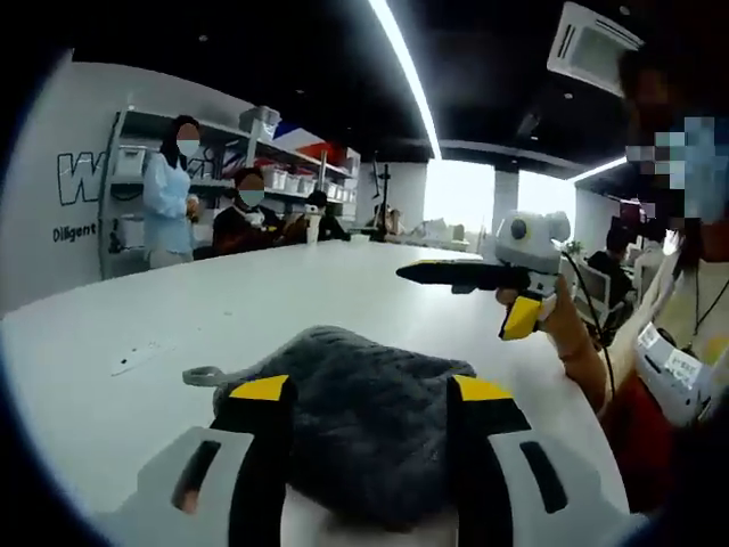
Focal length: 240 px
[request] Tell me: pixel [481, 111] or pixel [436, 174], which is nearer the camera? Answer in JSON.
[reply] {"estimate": "pixel [481, 111]"}
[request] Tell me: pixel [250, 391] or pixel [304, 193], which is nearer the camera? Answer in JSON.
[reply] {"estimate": "pixel [250, 391]"}
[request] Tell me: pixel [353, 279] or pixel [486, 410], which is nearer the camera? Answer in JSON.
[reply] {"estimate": "pixel [486, 410]"}
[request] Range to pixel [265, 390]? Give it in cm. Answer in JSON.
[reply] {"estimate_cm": 8.9}
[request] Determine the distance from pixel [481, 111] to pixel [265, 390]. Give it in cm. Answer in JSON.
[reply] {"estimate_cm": 438.7}
